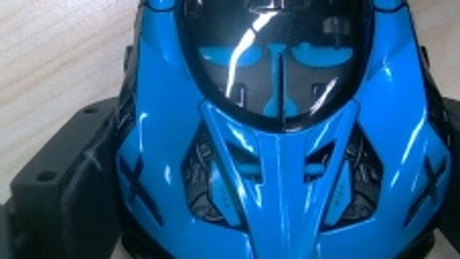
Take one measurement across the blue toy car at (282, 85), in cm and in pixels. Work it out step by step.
True size ≈ 5.9 cm
Endpoints: (124, 85), (434, 85)
Size in pixels = 434 - 124 = 310 px
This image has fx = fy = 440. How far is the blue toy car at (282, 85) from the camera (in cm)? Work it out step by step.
Distance = focal length × true size / size in pixels = 440 × 5.9 / 310 = 8.4 cm
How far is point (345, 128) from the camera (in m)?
0.079
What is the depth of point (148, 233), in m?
0.076
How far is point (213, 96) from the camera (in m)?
0.082
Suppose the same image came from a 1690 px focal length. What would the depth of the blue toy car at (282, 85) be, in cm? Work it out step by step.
Distance = focal length × true size / size in pixels = 1690 × 5.9 / 310 = 32.2 cm
